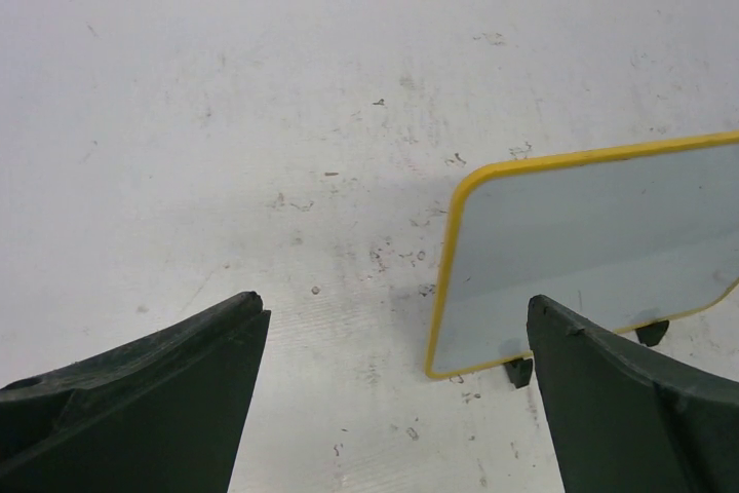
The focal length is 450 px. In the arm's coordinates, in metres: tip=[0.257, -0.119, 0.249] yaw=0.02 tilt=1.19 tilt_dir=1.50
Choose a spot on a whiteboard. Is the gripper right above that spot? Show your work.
Whiteboard: at (627, 230)
Spot straight below the gripper: (345, 353)
Offset right in the image ~ 0.163 m
Offset up in the image ~ 0.070 m
Image right, in the arm's axes = (cos(yaw), sin(yaw)) = (cos(0.02), sin(0.02)) = (1.000, 0.020)
Image up, in the arm's axes = (-sin(yaw), cos(yaw)) = (-0.020, 1.000)
Move = offset right * image right + offset up * image up = 0.163 * (1.000, 0.020) + 0.070 * (-0.020, 1.000) = (0.162, 0.073) m
New position = tip + move = (0.257, -0.119) + (0.162, 0.073) = (0.419, -0.046) m
Length of the move = sqrt(0.162**2 + 0.073**2) = 0.178 m
Lined up (within 0.02 m)? 0.178 >= 0.02, so no
